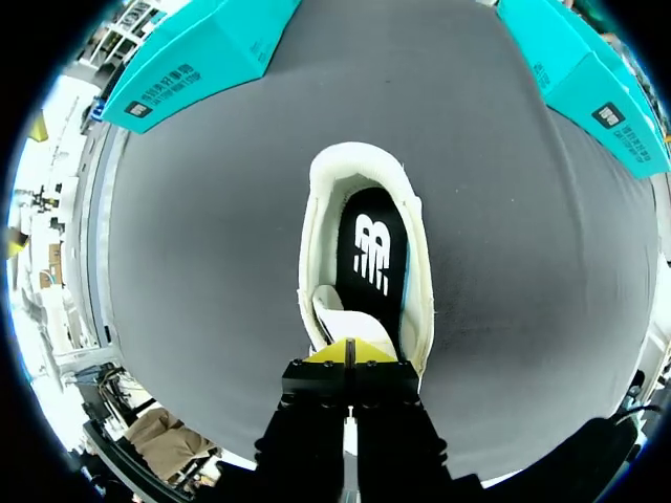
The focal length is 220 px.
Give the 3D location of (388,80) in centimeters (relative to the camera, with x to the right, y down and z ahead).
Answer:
(4.2, -20.6, 19.1)

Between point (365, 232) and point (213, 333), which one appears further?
point (213, 333)

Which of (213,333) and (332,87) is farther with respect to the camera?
(213,333)

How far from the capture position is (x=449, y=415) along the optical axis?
0.666 feet

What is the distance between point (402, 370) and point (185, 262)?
302 mm

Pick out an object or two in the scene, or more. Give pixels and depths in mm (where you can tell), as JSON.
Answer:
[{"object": "black insole", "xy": [374, 257], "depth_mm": 165}, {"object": "shoe tongue", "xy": [338, 315]}]

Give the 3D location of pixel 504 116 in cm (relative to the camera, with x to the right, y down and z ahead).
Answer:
(18.2, -16.9, 17.5)

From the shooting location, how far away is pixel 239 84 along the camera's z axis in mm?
216

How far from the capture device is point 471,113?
182mm

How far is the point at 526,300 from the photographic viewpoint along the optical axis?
0.186 meters

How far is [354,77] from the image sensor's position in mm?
196

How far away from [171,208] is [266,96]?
211 millimetres

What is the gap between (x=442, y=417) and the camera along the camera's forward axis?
8.04 inches

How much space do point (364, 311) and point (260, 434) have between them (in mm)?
292

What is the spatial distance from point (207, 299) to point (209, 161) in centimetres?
18.2

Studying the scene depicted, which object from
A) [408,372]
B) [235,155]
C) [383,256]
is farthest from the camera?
[235,155]

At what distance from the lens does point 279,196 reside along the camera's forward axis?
0.216m

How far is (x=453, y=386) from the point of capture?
20.2 centimetres
